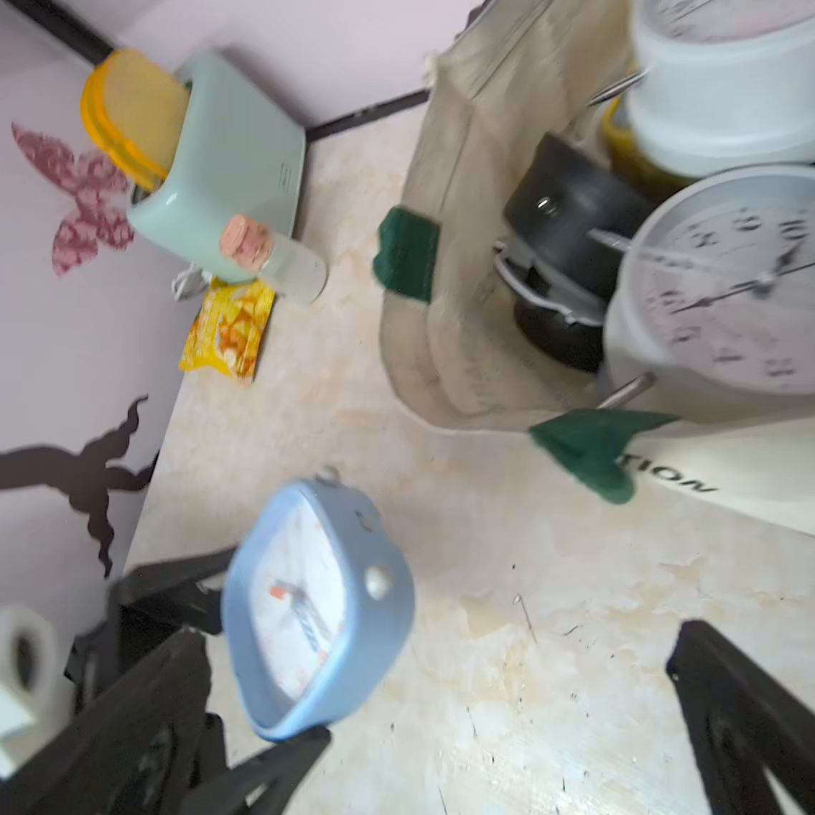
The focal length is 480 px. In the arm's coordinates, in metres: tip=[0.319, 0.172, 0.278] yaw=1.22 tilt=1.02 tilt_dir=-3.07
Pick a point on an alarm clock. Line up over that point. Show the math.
Alarm clock: pixel (791, 60)
Where the gripper would land: (683, 629)
Offset right in the picture ≈ 0.101 m
Offset up in the picture ≈ 0.176 m
Picture right, in the arm's axes = (cos(yaw), sin(yaw)) = (cos(1.22), sin(1.22)) = (0.344, 0.939)
Picture up, in the arm's axes = (-sin(yaw), cos(yaw)) = (-0.939, 0.344)
Move = offset right × picture right + offset up × picture up = 0.101 × (0.344, 0.939) + 0.176 × (-0.939, 0.344) = (-0.131, 0.155) m
New position = tip + move = (0.319, 0.172) + (-0.131, 0.155) = (0.188, 0.327) m
Distance to move = √((-0.131)² + 0.155²) = 0.203 m
Lined up to begin with (within 0.02 m)? 0.203 ≥ 0.02, so no
